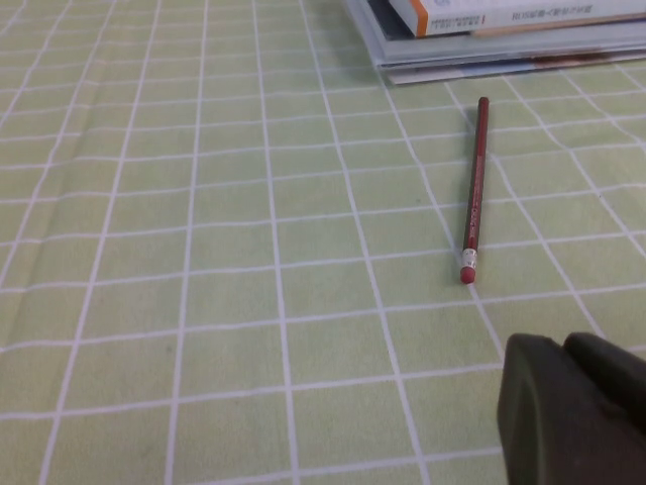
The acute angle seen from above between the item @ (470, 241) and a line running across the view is 76°.
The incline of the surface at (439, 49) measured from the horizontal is 83°.
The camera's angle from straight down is 50°.
